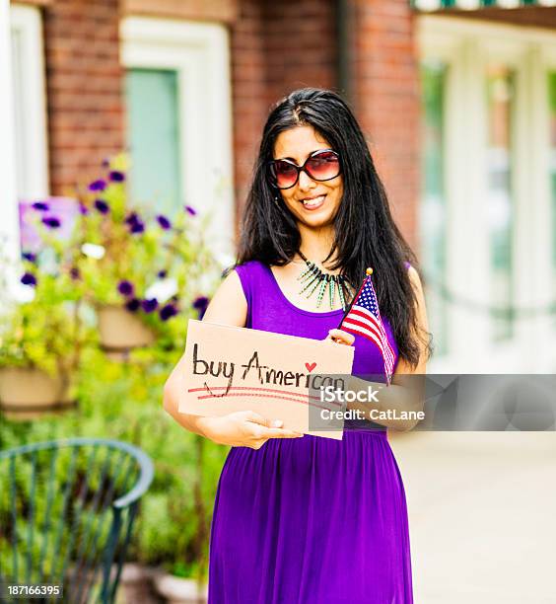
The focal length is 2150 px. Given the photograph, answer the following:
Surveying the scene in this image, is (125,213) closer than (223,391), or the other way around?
(223,391)

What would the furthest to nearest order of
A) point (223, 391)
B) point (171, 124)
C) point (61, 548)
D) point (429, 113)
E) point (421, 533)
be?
point (429, 113)
point (171, 124)
point (421, 533)
point (61, 548)
point (223, 391)

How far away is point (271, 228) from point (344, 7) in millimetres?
7850

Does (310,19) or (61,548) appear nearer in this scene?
(61,548)

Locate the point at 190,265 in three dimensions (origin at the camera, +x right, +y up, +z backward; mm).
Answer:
(-304, 125, -7496)

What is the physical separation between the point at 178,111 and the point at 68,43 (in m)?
1.88

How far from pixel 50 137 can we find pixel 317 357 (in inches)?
253

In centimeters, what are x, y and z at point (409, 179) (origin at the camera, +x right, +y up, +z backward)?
(83, 77, -1358)

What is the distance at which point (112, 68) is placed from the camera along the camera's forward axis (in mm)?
10680

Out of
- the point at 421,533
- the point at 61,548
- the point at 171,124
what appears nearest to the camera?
the point at 61,548

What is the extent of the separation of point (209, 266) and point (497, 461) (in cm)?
498

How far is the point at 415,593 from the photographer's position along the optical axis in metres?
8.74

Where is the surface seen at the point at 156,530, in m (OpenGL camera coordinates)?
(-0.46, -0.86, -8.11)

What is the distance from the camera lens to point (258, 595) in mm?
4609

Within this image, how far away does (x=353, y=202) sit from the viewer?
15.3 feet

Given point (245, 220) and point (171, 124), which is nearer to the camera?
point (245, 220)

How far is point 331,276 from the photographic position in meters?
4.73

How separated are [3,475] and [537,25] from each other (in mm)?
9870

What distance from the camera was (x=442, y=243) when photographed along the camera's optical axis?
1600cm

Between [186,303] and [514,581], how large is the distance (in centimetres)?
203

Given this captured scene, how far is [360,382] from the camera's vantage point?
4.30m

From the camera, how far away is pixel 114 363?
899 cm

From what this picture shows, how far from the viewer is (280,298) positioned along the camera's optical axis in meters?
4.67
